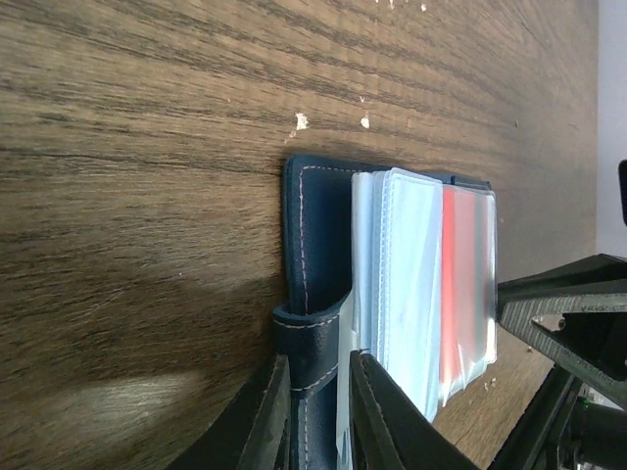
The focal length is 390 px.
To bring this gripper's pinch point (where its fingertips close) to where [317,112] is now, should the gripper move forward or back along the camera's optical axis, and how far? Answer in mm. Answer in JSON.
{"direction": "forward", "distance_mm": 23}

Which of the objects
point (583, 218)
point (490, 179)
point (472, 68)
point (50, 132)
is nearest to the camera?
point (50, 132)

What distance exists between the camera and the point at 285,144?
0.108 metres

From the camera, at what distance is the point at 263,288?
0.337 ft

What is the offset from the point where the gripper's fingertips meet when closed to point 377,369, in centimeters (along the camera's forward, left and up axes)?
(-1.4, -1.2, 0.7)

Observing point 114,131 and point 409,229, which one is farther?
point 409,229

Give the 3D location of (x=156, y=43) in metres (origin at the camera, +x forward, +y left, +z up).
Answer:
(0.080, 0.034, 0.041)

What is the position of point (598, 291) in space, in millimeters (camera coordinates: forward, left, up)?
(180, -133, -25)

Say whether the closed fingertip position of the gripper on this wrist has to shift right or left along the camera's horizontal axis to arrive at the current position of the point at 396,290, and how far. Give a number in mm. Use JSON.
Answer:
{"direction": "right", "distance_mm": 23}

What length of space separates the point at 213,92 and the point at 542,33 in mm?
352

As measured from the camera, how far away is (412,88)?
16.1cm

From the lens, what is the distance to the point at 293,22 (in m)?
0.109

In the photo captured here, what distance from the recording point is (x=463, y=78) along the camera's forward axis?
0.661 ft

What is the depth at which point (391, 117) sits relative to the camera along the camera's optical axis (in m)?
0.149

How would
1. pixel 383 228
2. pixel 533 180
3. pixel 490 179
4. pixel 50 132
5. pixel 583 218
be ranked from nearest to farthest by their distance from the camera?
pixel 50 132, pixel 383 228, pixel 490 179, pixel 533 180, pixel 583 218

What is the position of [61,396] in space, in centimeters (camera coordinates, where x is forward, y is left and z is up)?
(6.8, 4.6, -2.8)

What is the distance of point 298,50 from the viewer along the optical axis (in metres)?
0.111

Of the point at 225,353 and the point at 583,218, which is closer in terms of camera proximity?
the point at 225,353

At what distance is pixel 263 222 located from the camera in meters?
0.102

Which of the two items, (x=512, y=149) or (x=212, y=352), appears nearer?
(x=212, y=352)

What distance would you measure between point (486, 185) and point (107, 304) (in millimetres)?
194

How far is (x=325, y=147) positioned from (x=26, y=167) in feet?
0.258

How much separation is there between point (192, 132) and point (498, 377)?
25.2 cm

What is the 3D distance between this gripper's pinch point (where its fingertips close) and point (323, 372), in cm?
0.4

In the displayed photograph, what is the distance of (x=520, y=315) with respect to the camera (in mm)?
192

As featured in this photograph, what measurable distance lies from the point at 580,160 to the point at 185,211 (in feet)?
1.772
